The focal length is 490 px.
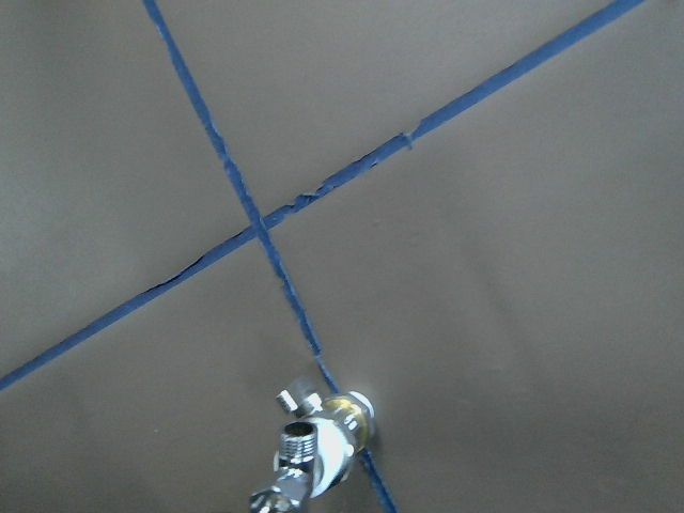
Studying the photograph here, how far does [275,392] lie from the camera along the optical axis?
14.47 inches

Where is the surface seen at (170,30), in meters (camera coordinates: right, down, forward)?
(-0.139, -0.181, 0.397)

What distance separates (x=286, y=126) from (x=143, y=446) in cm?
28.0

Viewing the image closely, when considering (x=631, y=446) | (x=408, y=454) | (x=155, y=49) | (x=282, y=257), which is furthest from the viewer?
(x=155, y=49)

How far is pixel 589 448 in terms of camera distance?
305mm

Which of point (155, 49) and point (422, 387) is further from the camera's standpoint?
point (155, 49)

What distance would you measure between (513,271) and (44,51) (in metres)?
0.436

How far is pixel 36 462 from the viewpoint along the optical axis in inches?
17.08

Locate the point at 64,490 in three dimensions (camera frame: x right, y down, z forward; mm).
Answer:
(-240, 203, 424)

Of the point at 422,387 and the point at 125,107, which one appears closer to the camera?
the point at 422,387

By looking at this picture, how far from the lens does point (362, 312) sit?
1.145 feet

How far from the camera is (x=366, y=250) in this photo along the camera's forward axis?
1.143 ft

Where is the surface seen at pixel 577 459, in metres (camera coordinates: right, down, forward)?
(0.146, 0.127, 0.307)

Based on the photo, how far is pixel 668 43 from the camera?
29.5 centimetres

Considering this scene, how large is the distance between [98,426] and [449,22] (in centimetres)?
41.7

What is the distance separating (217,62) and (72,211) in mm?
180

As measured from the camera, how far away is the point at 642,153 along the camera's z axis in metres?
0.298

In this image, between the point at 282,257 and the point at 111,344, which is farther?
the point at 111,344

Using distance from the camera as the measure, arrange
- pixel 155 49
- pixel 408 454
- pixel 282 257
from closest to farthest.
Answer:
pixel 408 454, pixel 282 257, pixel 155 49

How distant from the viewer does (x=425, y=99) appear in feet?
1.106

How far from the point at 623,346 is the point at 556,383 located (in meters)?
0.045

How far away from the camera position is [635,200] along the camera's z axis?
299mm

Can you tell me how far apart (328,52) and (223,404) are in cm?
27.5
